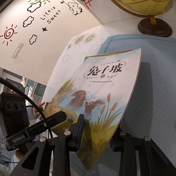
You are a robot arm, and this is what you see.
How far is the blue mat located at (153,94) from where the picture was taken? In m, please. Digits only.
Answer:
0.105
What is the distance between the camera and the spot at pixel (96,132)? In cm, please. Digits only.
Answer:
8.8
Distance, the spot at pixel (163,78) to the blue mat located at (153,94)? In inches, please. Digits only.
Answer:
1.4
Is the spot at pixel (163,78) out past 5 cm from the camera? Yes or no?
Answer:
Yes.
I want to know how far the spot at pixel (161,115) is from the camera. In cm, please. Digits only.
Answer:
8.6
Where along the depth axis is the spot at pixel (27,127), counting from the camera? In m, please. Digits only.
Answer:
0.123
